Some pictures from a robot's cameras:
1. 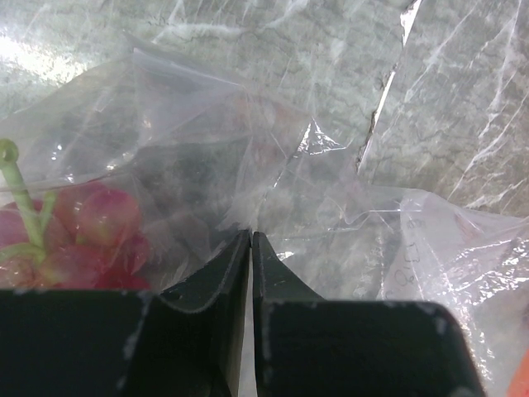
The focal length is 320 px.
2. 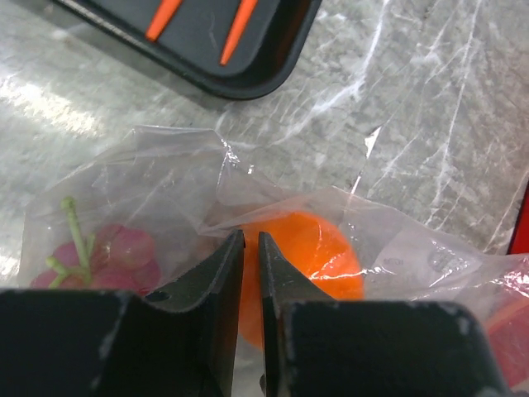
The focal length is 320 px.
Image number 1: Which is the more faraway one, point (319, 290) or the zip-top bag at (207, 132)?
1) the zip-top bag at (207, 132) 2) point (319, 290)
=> 2)
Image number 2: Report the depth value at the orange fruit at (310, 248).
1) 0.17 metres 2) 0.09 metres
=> 1)
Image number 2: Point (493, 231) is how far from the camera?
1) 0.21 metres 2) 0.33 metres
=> 2)
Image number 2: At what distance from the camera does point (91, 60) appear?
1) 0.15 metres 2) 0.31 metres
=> 1)
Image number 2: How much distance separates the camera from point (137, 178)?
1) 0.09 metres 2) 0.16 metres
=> 2)
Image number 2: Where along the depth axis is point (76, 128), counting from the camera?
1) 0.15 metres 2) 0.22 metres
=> 1)
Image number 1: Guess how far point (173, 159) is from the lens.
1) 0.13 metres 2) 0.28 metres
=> 1)
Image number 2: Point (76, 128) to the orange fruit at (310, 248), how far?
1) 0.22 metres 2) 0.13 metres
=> 2)
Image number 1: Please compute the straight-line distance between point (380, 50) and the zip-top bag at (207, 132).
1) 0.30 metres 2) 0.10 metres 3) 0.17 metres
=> 2)
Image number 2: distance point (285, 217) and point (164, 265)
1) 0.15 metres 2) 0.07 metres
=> 2)
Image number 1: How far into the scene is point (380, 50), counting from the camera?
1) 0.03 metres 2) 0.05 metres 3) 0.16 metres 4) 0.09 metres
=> 3)
